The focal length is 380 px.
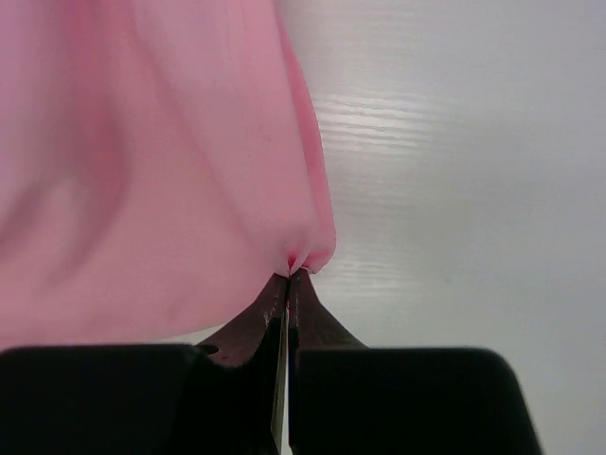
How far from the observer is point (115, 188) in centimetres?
17.8

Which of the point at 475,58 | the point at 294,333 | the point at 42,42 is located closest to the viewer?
the point at 294,333

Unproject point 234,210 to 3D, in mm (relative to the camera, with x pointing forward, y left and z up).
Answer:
(182, 34, 9)

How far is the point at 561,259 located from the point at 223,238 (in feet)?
0.61

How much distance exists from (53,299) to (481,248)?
22.5 cm

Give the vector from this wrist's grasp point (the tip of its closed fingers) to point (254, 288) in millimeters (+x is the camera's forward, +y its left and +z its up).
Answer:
(45, 21, -11)

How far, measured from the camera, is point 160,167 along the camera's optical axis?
17.7 cm

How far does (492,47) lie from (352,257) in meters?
0.12

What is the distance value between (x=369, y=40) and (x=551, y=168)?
11.7 centimetres

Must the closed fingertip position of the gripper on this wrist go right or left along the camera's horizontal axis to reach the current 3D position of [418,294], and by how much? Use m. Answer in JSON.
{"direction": "right", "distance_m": 0.068}

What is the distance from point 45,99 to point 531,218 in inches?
9.67

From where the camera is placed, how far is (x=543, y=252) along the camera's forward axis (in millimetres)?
206

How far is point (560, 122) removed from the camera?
19.1 cm

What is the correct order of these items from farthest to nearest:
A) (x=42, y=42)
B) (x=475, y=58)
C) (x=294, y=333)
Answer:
(x=475, y=58)
(x=42, y=42)
(x=294, y=333)

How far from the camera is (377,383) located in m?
0.03

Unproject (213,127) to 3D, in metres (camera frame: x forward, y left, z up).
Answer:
(0.171, 0.042, 0.047)

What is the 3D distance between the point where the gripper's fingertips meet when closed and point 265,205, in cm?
4.5

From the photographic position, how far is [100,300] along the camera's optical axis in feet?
0.62

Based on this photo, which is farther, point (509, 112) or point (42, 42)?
point (509, 112)

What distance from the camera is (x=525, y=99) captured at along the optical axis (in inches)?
7.33

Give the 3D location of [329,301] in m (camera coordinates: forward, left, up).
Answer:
(0.201, -0.013, -0.038)

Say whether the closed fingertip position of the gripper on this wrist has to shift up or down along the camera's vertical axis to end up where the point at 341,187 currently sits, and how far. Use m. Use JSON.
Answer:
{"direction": "up", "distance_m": 0.041}

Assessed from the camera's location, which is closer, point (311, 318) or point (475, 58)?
point (311, 318)

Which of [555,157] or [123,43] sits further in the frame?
[555,157]

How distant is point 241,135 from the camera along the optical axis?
0.17m

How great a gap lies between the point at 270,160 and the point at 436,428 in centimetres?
15.5

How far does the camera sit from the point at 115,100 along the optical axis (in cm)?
17.0
